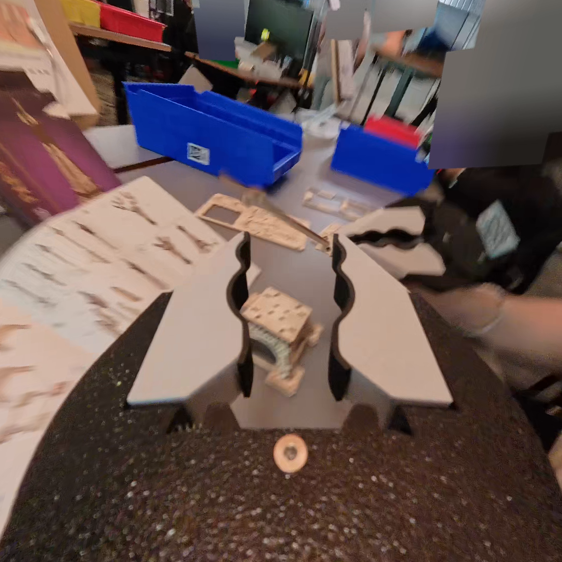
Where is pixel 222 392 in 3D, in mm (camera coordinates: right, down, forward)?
(-14, 27, 70)

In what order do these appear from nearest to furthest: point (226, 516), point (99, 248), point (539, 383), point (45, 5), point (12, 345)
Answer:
1. point (226, 516)
2. point (12, 345)
3. point (99, 248)
4. point (45, 5)
5. point (539, 383)

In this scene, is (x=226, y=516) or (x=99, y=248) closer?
(x=226, y=516)

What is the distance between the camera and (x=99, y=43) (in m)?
1.54

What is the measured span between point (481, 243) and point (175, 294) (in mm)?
271

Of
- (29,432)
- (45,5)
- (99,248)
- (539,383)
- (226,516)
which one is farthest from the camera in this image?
(539,383)

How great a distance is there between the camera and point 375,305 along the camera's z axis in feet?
0.29

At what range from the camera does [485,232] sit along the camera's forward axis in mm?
243

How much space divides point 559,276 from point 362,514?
3.74 m

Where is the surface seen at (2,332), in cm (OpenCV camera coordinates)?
(-18.8, 3.4, 19.9)

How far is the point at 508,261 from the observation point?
23.7cm

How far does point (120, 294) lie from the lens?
0.23 m

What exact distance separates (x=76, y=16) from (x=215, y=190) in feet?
5.61

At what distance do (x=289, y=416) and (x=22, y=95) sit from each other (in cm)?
35.1

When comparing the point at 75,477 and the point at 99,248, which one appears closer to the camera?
the point at 75,477

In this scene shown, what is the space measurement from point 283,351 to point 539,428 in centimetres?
31.8

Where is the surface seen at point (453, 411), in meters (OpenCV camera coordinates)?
(0.038, 0.029, 0.061)

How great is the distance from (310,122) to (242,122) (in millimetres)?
637

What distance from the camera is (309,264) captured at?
37.9 centimetres

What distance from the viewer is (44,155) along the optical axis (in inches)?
9.44

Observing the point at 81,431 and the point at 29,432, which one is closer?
the point at 81,431

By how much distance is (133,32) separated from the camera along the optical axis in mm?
1612

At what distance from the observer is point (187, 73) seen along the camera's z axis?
2790mm
